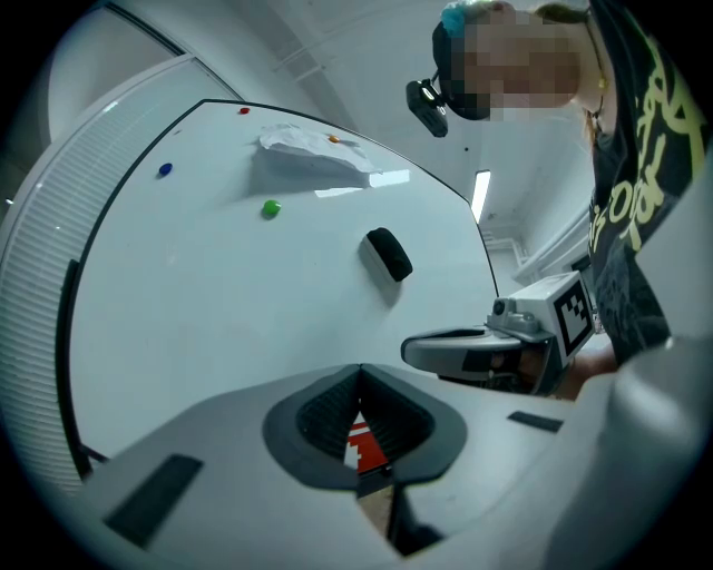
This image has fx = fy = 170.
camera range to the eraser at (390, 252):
31 centimetres
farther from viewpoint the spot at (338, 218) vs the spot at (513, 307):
The spot at (338, 218)
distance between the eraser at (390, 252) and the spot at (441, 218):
34 centimetres
